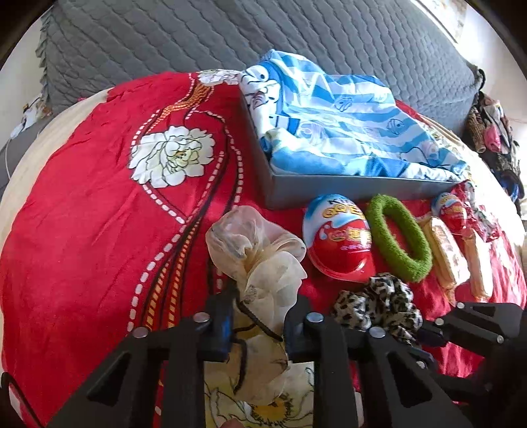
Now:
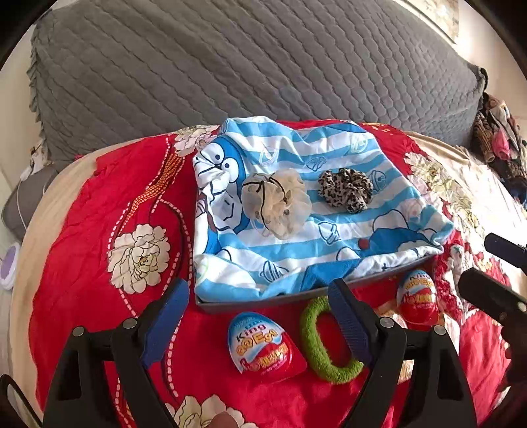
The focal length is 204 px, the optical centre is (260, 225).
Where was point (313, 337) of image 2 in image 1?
[386, 228]
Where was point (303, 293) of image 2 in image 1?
[373, 178]
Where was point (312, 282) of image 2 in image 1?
[379, 170]
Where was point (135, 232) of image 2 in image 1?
[167, 131]
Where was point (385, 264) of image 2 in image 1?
[426, 173]
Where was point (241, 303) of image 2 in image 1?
[324, 176]
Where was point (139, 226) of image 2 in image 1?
[172, 127]
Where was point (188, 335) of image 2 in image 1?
hidden
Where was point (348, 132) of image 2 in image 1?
[372, 83]
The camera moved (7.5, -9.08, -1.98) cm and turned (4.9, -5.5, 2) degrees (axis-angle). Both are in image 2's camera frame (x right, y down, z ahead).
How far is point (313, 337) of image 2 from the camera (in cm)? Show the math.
Match in image 1: (386, 228)
Lens distortion: too large to triangulate
Estimated depth ≈ 15.9 cm
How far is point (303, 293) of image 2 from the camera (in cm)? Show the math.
Match in image 1: (373, 178)
Lens distortion: too large to triangulate
Estimated depth ≈ 16.6 cm
